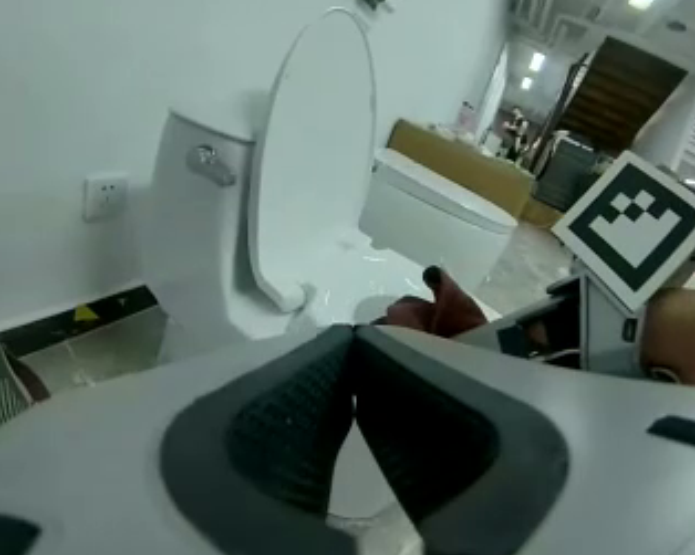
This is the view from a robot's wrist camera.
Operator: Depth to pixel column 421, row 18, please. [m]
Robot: 1.261
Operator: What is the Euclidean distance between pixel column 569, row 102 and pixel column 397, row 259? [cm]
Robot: 530.1
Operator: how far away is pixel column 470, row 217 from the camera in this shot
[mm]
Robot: 1162
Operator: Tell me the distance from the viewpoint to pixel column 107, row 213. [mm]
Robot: 596
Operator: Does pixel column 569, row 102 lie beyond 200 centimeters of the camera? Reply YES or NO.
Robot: YES
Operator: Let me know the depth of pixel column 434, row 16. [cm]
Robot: 136.0
